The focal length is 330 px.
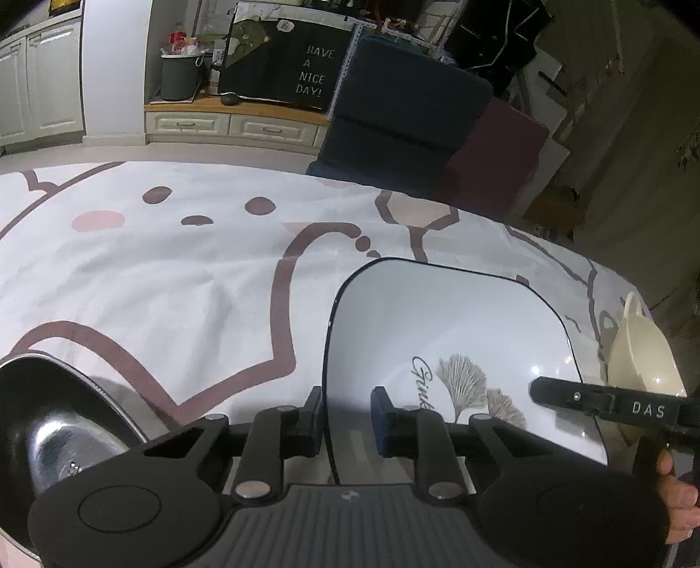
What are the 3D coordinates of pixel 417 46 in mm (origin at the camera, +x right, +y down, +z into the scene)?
(347, -1376, 1189)

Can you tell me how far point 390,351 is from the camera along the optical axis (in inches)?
7.23

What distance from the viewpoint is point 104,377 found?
14.0 cm

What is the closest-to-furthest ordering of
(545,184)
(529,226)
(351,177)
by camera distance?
(351,177) → (545,184) → (529,226)

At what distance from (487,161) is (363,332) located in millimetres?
1837

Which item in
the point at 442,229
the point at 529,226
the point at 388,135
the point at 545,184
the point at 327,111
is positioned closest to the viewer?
the point at 442,229

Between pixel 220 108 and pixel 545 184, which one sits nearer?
pixel 220 108

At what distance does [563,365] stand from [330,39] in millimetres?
1724

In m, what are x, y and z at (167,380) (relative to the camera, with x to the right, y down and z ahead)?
(-0.096, 0.032, 0.152)

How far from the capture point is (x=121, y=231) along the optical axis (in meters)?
0.191

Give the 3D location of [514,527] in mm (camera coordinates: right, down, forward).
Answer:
(29, 37, 44)

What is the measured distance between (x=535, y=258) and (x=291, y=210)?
283mm

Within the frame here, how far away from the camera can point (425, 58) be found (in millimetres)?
599

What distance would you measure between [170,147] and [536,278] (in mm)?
1859

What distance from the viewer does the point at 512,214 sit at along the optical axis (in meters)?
2.150

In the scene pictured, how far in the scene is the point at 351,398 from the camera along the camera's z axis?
152mm

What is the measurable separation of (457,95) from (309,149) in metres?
1.169

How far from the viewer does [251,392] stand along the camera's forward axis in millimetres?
164

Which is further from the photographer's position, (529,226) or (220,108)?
(529,226)

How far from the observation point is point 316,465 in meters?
0.150

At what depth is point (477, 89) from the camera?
0.656 meters

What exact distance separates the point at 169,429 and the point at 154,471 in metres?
0.096

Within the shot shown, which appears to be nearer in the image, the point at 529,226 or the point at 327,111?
the point at 327,111
